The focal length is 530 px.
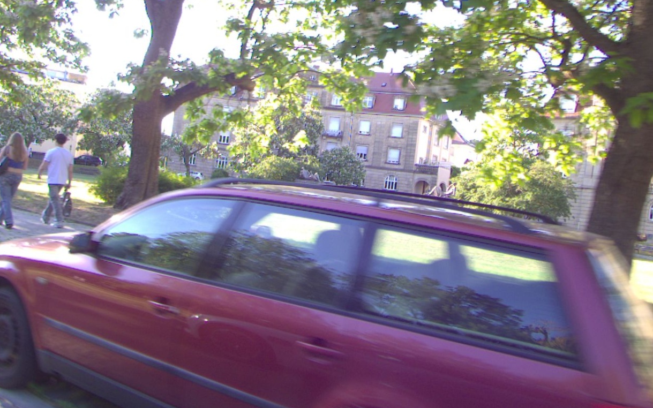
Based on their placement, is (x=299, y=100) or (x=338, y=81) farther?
(x=299, y=100)

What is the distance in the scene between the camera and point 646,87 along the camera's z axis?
6.78 metres

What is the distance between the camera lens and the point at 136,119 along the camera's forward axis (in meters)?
11.7

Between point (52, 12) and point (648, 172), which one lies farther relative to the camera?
point (52, 12)

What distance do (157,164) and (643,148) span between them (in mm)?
9736

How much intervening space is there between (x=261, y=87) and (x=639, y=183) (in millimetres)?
10524

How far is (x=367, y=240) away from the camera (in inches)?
90.0

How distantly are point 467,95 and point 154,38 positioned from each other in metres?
8.01

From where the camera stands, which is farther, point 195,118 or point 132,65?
point 195,118

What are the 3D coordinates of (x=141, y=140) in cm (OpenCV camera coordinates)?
(-413, -138, 1183)

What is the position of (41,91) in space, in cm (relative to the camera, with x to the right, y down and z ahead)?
(-3710, -1414, 6881)

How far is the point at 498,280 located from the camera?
10.5 ft

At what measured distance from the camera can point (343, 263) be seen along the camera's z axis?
3854mm

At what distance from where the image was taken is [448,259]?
2.74 metres

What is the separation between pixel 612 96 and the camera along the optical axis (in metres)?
7.76

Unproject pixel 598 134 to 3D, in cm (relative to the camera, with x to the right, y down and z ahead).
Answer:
(634, -157, 1221)

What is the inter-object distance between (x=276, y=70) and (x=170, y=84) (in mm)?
2780

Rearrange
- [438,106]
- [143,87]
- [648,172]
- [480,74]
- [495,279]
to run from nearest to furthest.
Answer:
1. [495,279]
2. [438,106]
3. [480,74]
4. [648,172]
5. [143,87]

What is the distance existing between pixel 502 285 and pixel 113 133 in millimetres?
69696

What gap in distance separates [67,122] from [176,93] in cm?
6162

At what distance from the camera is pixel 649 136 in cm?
681

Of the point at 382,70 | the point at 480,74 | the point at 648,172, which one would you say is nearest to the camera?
the point at 480,74

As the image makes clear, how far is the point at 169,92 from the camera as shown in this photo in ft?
34.8
